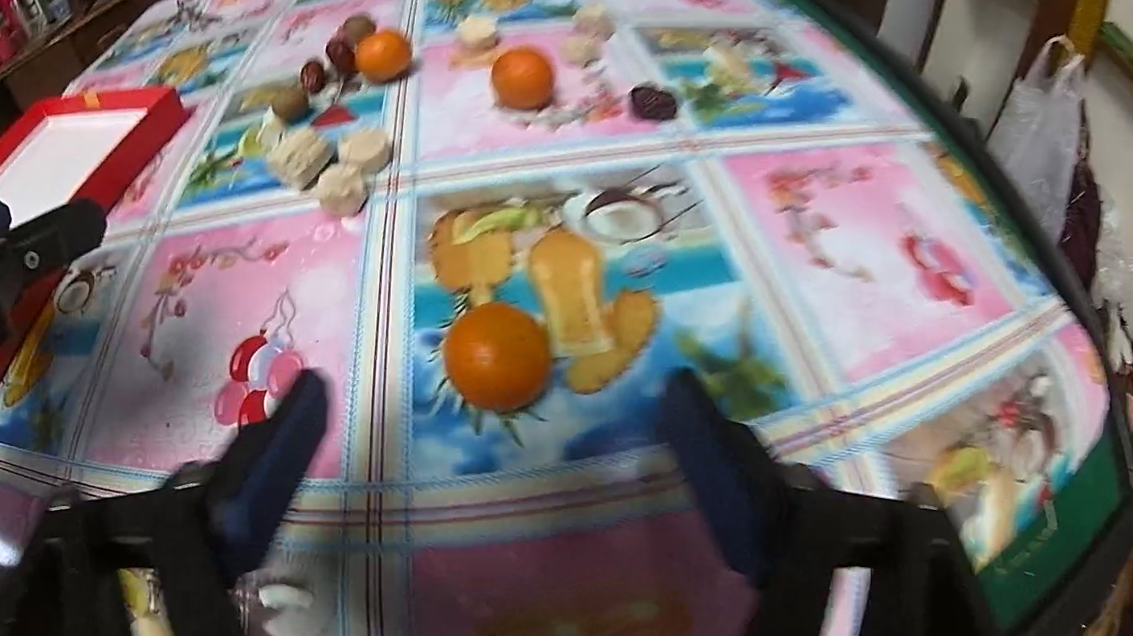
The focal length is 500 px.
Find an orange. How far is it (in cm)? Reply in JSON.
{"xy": [497, 355], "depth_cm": 12.7}
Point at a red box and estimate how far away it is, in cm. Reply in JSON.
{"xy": [122, 164], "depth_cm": 24.1}
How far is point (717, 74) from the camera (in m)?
0.257
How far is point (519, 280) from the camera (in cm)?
17.5
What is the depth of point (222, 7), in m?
0.463
